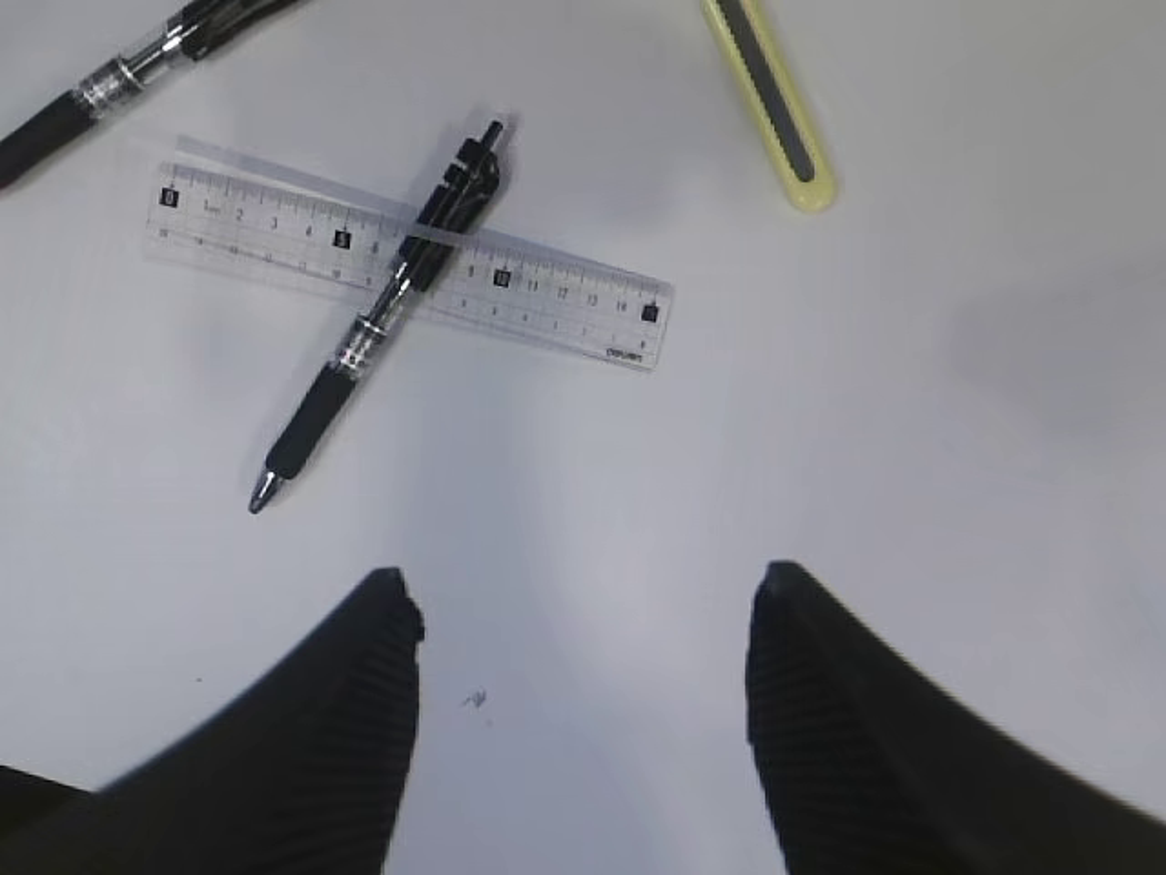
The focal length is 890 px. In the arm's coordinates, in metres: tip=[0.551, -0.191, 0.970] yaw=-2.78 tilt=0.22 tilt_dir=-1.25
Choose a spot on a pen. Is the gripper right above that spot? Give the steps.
Pen: at (470, 181)
Going straight down, the gripper lands at: (563, 369)
Error right in the picture ~ -0.029 m
Error up in the picture ~ 0.060 m
Picture right, in the arm's axes = (cos(yaw), sin(yaw)) = (cos(-2.78), sin(-2.78)) = (-0.935, -0.354)
Picture up, in the arm's axes = (-sin(yaw), cos(yaw)) = (0.354, -0.935)
Move = error right * picture right + error up * picture up = -0.029 * (-0.935, -0.354) + 0.060 * (0.354, -0.935) = (0.048, -0.046) m
Target = tip + move = (0.551, -0.191) + (0.048, -0.046) = (0.599, -0.237) m
Distance to move = sqrt(0.048**2 + (-0.046)**2) = 0.066 m
Lined up (within 0.02 m)? 0.066 >= 0.02, so no
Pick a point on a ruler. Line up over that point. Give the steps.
Ruler: at (232, 223)
Going straight down, the gripper lands at: (563, 369)
Error right in the picture ~ -0.100 m
Error up in the picture ~ 0.047 m
Picture right, in the arm's axes = (cos(yaw), sin(yaw)) = (cos(-2.78), sin(-2.78)) = (-0.935, -0.354)
Picture up, in the arm's axes = (-sin(yaw), cos(yaw)) = (0.354, -0.935)
Move = error right * picture right + error up * picture up = -0.100 * (-0.935, -0.354) + 0.047 * (0.354, -0.935) = (0.110, -0.009) m
Target = tip + move = (0.551, -0.191) + (0.110, -0.009) = (0.661, -0.200) m
Distance to move = sqrt(0.110**2 + (-0.009)**2) = 0.110 m
Lined up to begin with (within 0.02 m)? 0.110 >= 0.02, so no
